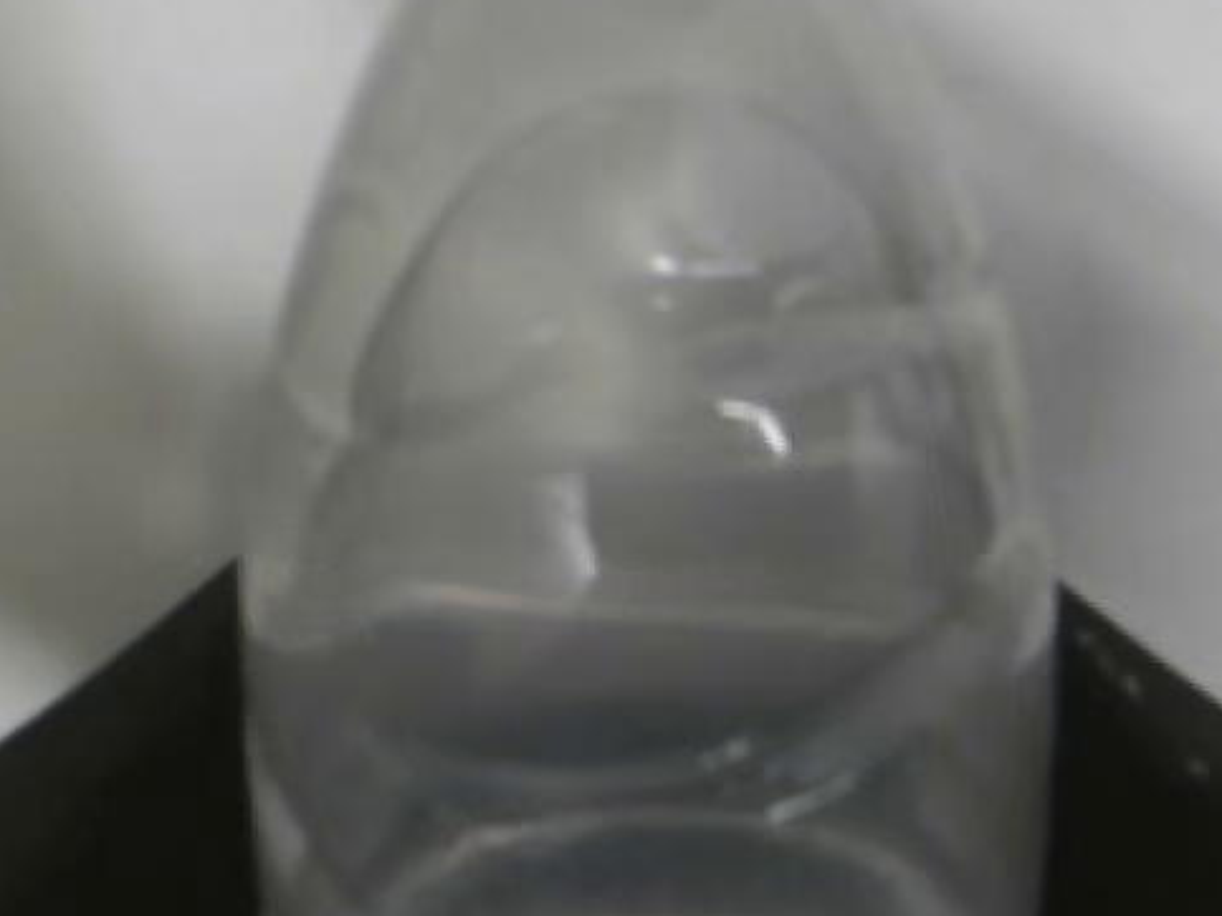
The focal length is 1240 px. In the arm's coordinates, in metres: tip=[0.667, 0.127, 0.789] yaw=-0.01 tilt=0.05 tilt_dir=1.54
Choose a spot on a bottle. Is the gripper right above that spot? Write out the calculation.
Bottle: pixel (740, 454)
Where the gripper would land: (628, 590)
Error right in the picture ≈ 0.011 m
Error up in the picture ≈ 0.016 m
Picture right, in the arm's axes = (cos(yaw), sin(yaw)) = (cos(-0.01), sin(-0.01)) = (1.000, -0.010)
Picture up, in the arm's axes = (-sin(yaw), cos(yaw)) = (0.010, 1.000)
Move = error right × picture right + error up × picture up = 0.011 × (1.000, -0.010) + 0.016 × (0.010, 1.000) = (0.011, 0.016) m
Goal = tip + move = (0.667, 0.127) + (0.011, 0.016) = (0.678, 0.143) m
Length of the move = √(0.011² + 0.016²) = 0.019 m
Lined up (within 0.02 m)? 0.019 < 0.02, so yes
